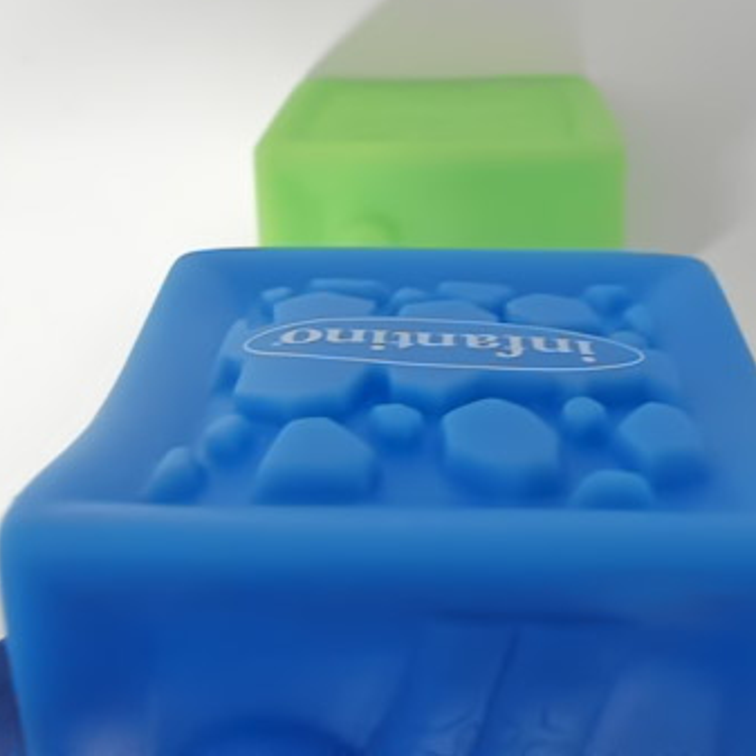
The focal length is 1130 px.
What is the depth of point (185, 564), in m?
0.070
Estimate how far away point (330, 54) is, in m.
0.213
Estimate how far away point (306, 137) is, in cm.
16.7
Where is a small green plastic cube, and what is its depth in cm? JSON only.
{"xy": [508, 160], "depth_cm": 16.3}
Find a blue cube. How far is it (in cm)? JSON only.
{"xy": [483, 582], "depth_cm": 7.1}
